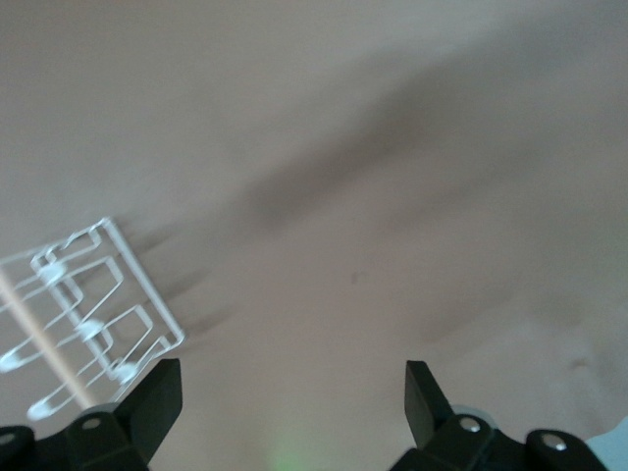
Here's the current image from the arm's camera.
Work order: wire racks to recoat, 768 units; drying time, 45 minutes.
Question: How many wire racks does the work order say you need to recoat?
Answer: The work order lists 768 units to recoat.

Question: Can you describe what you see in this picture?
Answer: A white wire rack with rounded white tips sits at the left of a plain, greyish-beige surface marked by soft shadows, with two black gripper fingers at the bottom and a bit of pale blue in the lower right corner.

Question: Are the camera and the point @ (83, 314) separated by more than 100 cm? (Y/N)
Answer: N

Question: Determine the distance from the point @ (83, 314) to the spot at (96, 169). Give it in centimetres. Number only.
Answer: 23.4

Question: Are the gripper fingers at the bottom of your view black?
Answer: Yes, both of them are black.

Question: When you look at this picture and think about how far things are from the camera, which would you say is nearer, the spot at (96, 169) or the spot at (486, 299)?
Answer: spot at (96, 169)

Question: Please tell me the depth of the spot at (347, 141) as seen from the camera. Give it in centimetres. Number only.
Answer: 59.8

